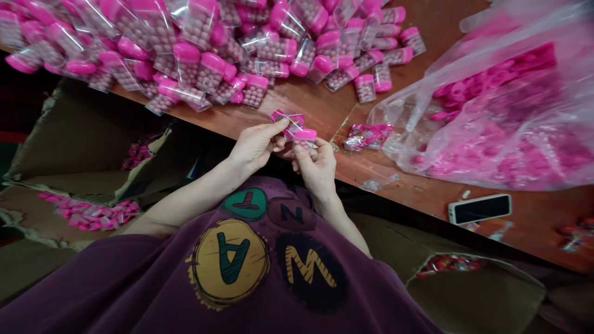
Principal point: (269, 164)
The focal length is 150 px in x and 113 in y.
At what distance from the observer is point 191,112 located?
1.003 ft

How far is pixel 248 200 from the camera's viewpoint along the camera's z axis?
9.30 inches

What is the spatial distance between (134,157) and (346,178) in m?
0.85

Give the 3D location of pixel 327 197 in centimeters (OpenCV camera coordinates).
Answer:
(9.9, 7.6, 25.1)

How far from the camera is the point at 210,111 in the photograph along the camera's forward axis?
0.31 meters

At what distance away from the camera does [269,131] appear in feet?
0.78

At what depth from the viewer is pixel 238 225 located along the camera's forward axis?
0.614 feet

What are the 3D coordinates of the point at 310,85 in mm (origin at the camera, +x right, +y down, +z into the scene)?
(89, -228, 320)

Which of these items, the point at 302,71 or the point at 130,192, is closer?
the point at 302,71

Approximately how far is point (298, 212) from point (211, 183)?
173 mm

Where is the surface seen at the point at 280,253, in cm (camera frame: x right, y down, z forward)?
(1.3, 13.8, 17.2)

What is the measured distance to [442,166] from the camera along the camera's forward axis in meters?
0.34

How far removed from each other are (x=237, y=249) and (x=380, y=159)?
1.273 feet

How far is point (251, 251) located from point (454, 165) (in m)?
0.50

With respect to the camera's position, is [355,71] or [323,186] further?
[355,71]

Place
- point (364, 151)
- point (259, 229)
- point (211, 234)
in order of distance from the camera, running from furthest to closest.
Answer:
point (364, 151)
point (259, 229)
point (211, 234)

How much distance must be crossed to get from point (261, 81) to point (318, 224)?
1.208 ft

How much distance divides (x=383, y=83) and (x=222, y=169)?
41.9cm

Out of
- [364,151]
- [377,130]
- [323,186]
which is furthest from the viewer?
[364,151]

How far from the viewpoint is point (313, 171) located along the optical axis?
242 mm

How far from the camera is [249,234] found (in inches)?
7.37

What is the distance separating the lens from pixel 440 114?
34.0 centimetres
